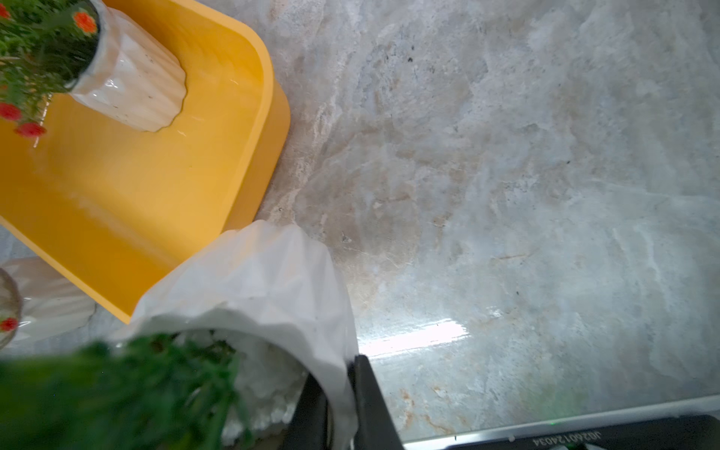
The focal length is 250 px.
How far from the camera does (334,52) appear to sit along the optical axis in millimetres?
275

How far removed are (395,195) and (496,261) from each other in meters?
0.112

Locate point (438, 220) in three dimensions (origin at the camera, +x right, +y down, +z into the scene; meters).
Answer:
(0.093, -0.005, 0.250)

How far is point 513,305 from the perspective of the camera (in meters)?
0.234

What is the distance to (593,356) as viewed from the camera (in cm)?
22.0

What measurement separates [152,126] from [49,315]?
23.8cm

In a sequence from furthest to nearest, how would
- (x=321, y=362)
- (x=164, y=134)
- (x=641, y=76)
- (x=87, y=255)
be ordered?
(x=164, y=134) → (x=87, y=255) → (x=641, y=76) → (x=321, y=362)

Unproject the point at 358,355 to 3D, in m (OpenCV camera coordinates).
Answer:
(0.005, 0.044, 0.091)

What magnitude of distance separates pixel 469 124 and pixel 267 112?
18.9 centimetres

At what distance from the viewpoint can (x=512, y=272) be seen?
235mm

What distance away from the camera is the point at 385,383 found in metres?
0.256

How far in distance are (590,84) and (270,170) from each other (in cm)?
30.3

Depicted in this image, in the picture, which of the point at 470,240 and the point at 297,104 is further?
the point at 297,104

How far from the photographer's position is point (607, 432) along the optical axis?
0.215 meters

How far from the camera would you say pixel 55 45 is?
206mm

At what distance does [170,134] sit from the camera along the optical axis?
31.1 centimetres

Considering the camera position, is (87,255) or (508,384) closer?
(508,384)
